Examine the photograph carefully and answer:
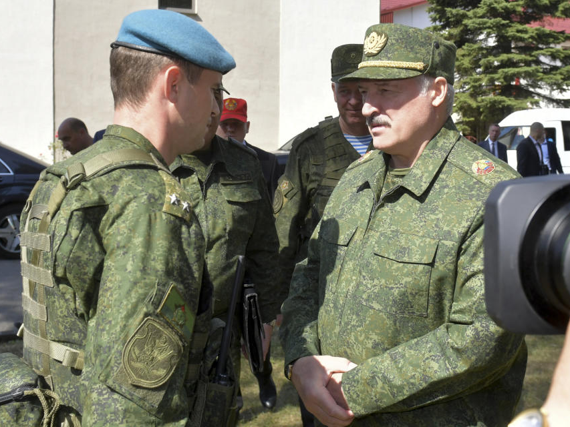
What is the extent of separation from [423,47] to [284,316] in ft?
3.66

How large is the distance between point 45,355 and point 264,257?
195 cm

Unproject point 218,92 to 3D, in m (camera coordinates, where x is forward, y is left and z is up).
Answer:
(3.08, 0.32, 0.58)

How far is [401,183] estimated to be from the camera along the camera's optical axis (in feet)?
7.14

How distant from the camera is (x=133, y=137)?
5.77ft

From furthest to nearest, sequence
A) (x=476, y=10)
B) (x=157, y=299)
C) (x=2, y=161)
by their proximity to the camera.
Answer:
(x=476, y=10), (x=2, y=161), (x=157, y=299)

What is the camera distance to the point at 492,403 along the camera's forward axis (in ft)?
6.84

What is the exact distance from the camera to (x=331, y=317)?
2260mm

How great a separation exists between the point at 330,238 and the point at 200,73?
841 millimetres

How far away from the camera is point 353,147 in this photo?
4074 millimetres

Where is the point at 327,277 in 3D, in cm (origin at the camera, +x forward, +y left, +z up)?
(234, -16, -23)

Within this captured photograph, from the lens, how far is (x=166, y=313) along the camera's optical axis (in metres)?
1.51

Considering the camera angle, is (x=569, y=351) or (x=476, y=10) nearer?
(x=569, y=351)

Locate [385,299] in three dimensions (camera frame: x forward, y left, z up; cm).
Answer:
(206, -32, -28)

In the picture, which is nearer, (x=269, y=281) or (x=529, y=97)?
(x=269, y=281)

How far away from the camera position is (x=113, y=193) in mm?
1586

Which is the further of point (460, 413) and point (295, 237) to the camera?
point (295, 237)

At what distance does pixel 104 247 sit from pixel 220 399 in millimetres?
603

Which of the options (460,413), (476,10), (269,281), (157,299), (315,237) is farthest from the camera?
(476,10)

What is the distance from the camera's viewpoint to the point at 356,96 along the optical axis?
13.2 ft

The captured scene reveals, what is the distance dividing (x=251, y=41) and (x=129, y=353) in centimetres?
1448

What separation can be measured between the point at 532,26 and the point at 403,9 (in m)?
6.89

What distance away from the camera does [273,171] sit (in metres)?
5.37
